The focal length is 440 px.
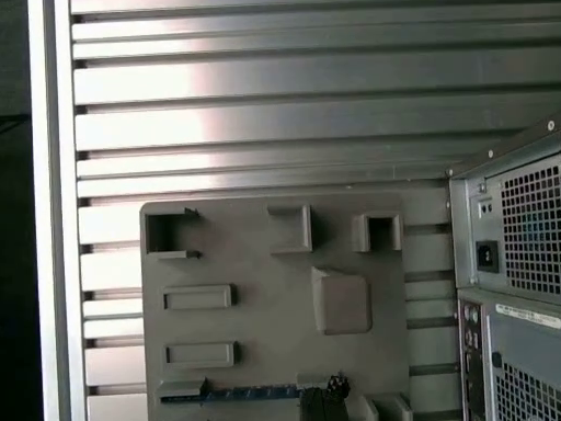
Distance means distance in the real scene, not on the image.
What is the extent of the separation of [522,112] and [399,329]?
21.6 centimetres

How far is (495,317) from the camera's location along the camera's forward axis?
0.285 metres

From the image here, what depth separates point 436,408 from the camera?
0.352 m

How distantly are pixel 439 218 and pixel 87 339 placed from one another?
12.51 inches

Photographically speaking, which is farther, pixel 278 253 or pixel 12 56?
pixel 12 56

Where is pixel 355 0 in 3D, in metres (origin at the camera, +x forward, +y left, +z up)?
(0.386, -0.066, 0.182)

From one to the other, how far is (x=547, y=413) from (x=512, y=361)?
4.0 cm

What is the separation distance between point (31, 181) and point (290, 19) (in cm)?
105.6

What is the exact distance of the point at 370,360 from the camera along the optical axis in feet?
1.154

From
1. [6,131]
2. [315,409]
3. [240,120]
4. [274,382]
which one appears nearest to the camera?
[315,409]

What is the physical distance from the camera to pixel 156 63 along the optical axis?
1.261ft

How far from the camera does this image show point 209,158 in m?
0.375

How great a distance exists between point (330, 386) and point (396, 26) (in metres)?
0.309

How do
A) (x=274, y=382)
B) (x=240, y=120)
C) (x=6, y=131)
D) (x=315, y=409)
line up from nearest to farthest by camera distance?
(x=315, y=409)
(x=274, y=382)
(x=240, y=120)
(x=6, y=131)

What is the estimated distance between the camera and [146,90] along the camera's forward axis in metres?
0.382

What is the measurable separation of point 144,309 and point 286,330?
0.119m

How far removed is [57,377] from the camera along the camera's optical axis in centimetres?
36.0

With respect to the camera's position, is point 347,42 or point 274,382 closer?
point 274,382

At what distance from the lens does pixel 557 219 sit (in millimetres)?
238

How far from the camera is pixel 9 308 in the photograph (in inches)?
45.84

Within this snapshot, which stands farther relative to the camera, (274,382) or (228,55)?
(228,55)

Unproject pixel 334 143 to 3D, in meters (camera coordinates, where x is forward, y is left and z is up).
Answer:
(0.375, -0.047, 0.057)

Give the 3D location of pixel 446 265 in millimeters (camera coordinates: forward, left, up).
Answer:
(364, -142, -47)
